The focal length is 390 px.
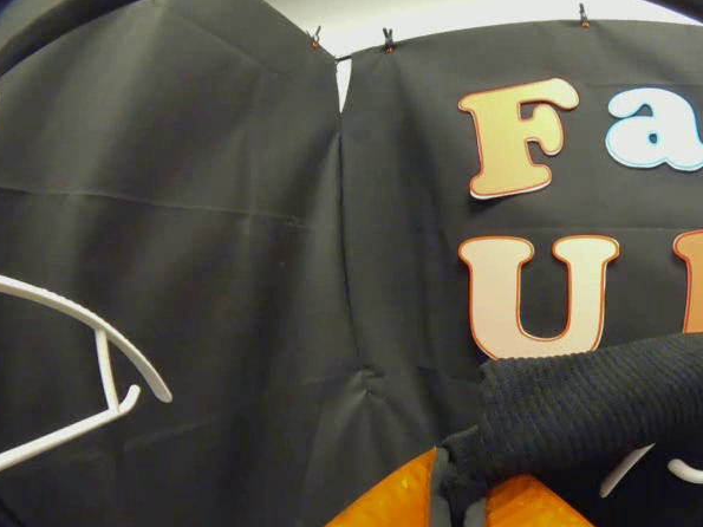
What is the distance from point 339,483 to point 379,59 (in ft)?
4.17

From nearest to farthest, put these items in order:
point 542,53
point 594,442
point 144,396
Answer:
point 594,442
point 144,396
point 542,53

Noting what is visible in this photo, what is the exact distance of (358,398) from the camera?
846 millimetres

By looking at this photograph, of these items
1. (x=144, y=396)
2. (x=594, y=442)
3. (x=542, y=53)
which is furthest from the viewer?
(x=542, y=53)

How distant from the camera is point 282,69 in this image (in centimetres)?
78.2

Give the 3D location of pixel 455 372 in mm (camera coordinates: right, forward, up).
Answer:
(225, 793, -281)

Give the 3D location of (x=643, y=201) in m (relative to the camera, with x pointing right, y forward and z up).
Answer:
(0.567, 0.576, 0.151)

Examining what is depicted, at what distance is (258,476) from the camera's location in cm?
61.2

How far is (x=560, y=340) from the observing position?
0.64 metres

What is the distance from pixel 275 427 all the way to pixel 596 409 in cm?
69.9

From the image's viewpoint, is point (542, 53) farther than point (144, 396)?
Yes

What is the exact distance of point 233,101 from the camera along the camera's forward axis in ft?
2.20

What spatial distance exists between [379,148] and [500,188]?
13.15 inches

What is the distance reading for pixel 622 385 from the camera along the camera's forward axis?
9.1 cm

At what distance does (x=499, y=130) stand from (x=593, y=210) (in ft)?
0.98

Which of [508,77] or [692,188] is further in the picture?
[508,77]

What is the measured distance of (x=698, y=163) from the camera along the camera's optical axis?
0.50 meters

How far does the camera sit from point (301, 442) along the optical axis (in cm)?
71.2

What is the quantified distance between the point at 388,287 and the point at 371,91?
0.61 meters

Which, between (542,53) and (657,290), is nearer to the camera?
(657,290)

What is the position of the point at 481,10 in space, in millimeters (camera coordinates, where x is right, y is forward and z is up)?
(336, 903, 932)

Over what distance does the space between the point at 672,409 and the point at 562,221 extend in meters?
0.70

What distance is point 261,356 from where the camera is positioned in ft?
2.24
